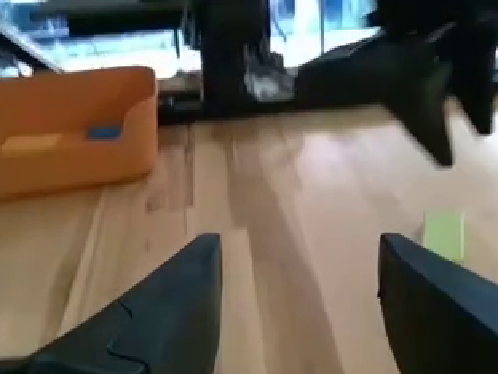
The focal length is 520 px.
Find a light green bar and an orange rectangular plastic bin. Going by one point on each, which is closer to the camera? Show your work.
Light green bar: at (444, 222), depth ≈ 40.2 cm
Orange rectangular plastic bin: at (47, 133), depth ≈ 57.1 cm
Comparison: 40.2 < 57.1
Closer: light green bar
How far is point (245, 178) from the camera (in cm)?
49.5
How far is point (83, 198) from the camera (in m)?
0.479
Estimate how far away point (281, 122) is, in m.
0.598
